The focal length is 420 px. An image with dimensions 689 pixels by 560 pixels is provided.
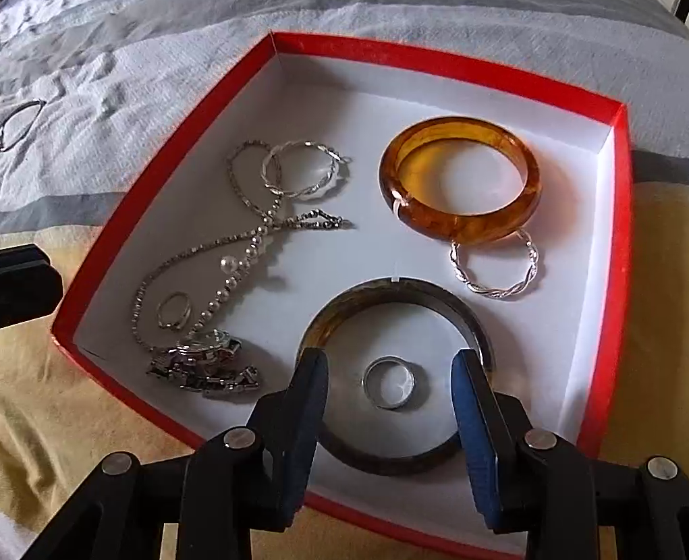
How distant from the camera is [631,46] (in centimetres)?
24.2

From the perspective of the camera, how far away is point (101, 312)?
0.553 ft

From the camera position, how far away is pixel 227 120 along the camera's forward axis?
0.691 feet

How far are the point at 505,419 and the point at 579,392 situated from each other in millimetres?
70

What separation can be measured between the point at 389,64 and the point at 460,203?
0.09 m

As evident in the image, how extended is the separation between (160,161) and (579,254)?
200mm

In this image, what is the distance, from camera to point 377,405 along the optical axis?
15.1 cm

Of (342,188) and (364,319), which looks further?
(342,188)

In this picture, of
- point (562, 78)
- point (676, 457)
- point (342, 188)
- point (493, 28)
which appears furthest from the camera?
point (493, 28)

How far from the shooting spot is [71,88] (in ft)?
0.98

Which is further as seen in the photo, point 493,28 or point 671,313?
point 493,28

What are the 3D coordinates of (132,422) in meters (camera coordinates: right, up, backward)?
(-0.091, -0.061, -0.154)

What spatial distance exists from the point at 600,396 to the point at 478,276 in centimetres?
7.5

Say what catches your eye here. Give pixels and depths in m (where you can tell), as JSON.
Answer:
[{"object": "amber bangle", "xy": [459, 188]}, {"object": "pearl chain", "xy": [244, 260]}, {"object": "small ring", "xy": [174, 310]}, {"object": "red-rimmed white box", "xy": [623, 226], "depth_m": 0.132}, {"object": "silver ring", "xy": [389, 382]}, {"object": "metal watch", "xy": [200, 367], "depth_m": 0.161}]

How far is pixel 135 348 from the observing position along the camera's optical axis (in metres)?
0.17

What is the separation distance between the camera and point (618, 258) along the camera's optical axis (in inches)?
5.16

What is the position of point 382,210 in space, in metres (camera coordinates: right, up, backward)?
(0.018, 0.032, -0.190)

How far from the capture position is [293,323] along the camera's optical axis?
0.561ft
